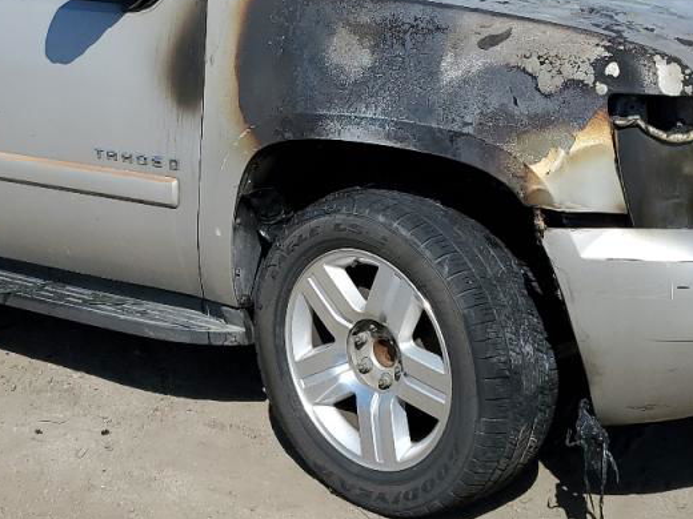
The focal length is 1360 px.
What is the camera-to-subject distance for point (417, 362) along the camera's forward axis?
3568 mm

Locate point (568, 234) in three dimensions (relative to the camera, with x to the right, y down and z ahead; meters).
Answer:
(0.53, -0.06, 3.29)

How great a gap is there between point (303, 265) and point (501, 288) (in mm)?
571

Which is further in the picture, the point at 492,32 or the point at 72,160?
the point at 72,160

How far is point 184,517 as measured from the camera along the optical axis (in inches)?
149

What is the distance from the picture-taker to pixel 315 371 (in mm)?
3796

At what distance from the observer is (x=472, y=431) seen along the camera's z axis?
11.4 ft

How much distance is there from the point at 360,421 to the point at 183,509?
569 mm

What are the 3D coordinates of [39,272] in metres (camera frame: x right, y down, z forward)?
(-1.02, 0.04, 4.44)

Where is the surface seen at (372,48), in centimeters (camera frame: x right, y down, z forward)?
(7, -55, 354)

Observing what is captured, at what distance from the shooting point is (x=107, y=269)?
420 cm

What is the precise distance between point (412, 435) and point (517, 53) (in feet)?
3.74

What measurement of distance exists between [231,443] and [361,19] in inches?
56.5

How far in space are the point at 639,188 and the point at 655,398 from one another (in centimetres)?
53

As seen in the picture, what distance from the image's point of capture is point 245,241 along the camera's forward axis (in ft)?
13.0

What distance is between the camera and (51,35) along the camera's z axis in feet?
13.2

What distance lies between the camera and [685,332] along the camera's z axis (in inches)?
129

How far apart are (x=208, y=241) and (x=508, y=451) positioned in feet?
3.44

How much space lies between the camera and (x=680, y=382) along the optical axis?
3371 mm
